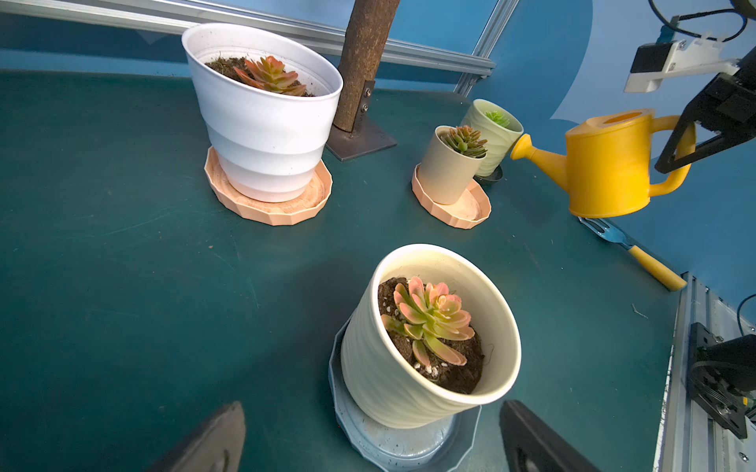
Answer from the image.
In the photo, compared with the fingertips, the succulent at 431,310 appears higher.
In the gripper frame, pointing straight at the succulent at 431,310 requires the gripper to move down.
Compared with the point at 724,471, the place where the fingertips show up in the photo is higher.
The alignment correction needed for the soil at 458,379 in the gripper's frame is 5.5 cm to the right and 6.2 cm down.
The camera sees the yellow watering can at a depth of 36.6 cm.
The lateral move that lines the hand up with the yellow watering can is 31.7 cm to the right.
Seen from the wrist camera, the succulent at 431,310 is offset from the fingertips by 3.8 cm to the right.
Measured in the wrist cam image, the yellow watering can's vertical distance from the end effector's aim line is 1.0 cm up.
